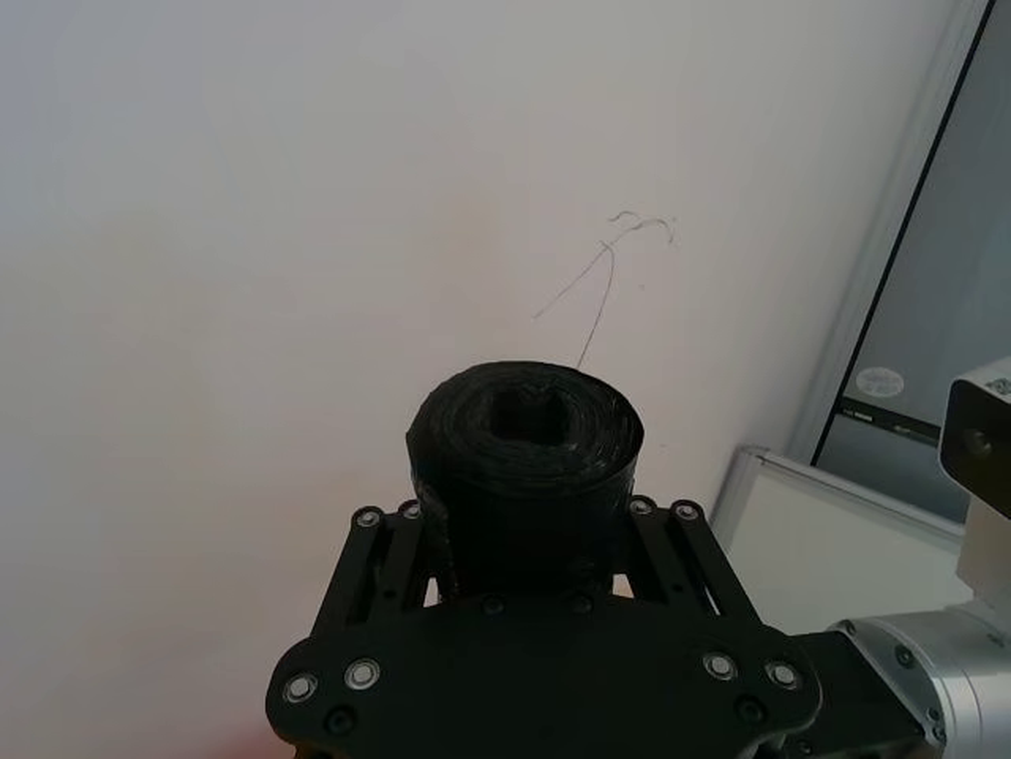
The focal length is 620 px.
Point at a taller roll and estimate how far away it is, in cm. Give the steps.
Pixel: (499, 528)
Edge pixels: (415, 483), (632, 470)
Size in the image = √((632 − 415)² + (483 − 470)²) = 217 px
Actual size ≈ 4.9 cm
Distance = focal length × actual size ÷ size in the image = 620 × 4.9 ÷ 217 = 14.0 cm
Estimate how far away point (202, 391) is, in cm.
28.6
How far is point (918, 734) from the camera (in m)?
0.198
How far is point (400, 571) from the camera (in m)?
0.144
